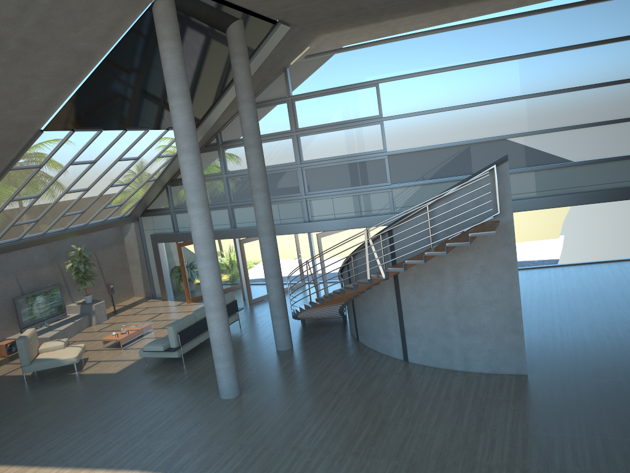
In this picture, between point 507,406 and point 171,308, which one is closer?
point 507,406

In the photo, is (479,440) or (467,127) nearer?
(479,440)

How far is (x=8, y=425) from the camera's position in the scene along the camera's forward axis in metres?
9.98

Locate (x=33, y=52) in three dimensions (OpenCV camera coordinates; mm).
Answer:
(-4234, -2772, 8206)

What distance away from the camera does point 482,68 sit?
530 inches

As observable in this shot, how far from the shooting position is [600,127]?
1316 centimetres

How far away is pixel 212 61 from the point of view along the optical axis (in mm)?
11849

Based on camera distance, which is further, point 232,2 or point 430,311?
point 232,2

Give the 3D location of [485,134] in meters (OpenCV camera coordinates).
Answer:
(4.27, -2.56, 13.70)

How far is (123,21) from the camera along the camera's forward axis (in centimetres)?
887

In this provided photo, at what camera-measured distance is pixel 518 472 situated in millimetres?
6501

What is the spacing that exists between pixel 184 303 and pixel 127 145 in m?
6.30

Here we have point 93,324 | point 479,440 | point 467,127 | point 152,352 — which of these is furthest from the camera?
point 93,324

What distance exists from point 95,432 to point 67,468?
109cm

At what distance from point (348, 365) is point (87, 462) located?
4.77 m

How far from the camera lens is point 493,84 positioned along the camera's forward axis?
13473 millimetres

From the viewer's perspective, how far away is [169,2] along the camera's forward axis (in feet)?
29.1

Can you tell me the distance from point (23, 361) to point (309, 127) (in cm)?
900

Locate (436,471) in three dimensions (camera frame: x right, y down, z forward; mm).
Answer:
(1505, 2907, 6757)

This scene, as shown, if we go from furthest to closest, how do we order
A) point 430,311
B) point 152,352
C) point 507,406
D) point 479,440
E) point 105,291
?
1. point 105,291
2. point 152,352
3. point 430,311
4. point 507,406
5. point 479,440

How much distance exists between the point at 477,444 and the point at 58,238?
12968 millimetres

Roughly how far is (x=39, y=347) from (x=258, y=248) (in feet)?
20.9

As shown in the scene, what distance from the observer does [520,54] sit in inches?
519
